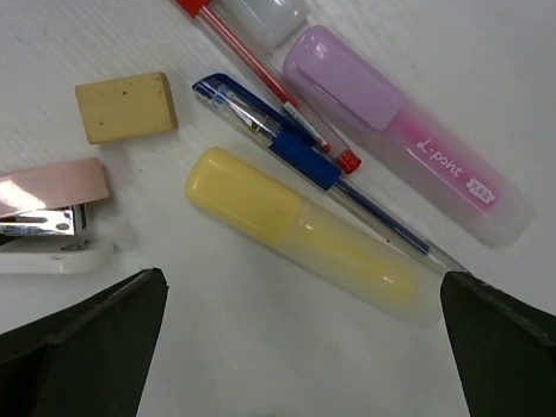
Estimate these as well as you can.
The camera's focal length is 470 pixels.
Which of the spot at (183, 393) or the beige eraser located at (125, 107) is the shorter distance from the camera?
the beige eraser located at (125, 107)
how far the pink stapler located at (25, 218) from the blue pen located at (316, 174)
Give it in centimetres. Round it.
11 centimetres
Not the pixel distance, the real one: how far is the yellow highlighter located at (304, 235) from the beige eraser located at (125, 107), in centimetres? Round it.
8 centimetres
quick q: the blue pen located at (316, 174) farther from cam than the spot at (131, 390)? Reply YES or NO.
YES
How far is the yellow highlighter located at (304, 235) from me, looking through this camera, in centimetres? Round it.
18 centimetres
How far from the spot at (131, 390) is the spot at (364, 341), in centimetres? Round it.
11 centimetres
